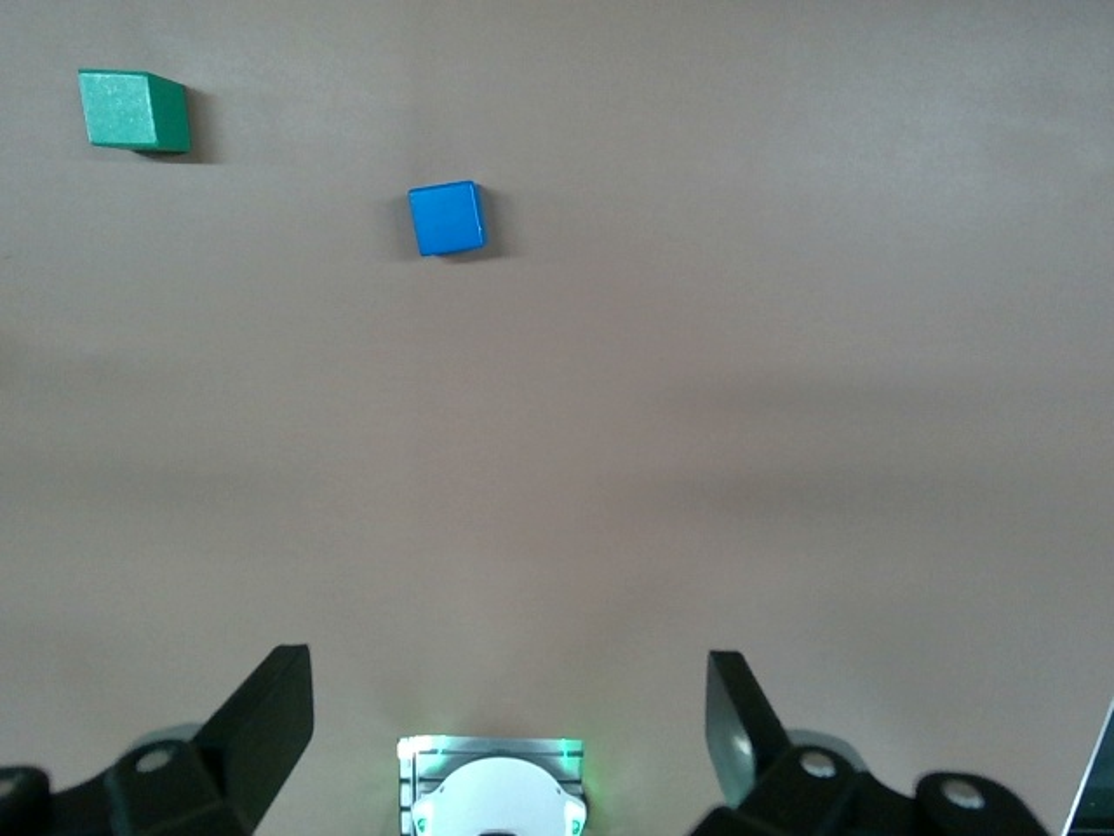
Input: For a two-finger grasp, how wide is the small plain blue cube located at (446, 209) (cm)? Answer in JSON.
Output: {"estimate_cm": 5.3}
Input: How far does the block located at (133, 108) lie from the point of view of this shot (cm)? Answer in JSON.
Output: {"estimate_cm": 47.6}
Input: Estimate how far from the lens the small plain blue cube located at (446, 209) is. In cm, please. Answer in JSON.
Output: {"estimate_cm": 50.7}
